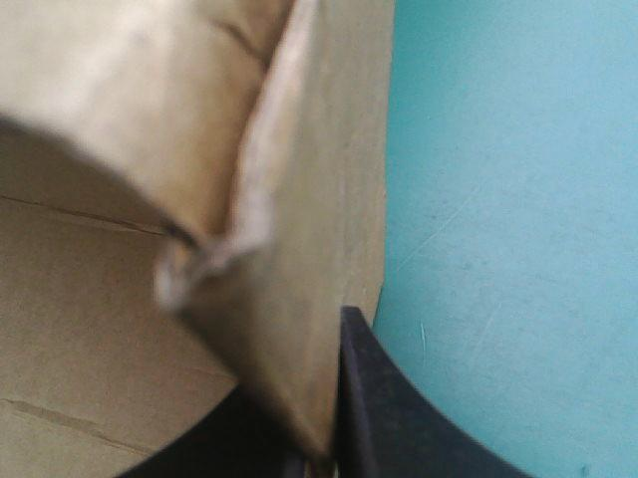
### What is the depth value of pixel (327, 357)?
9.0 cm or so.

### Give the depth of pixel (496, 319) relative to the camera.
About 21.0 cm from the camera.

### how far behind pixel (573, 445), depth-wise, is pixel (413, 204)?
4.9 cm more distance.

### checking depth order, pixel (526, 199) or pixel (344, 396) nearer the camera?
Pixel (344, 396), I think.

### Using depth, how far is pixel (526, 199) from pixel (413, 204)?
Just about 5.1 cm.

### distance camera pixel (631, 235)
About 21.1 cm.

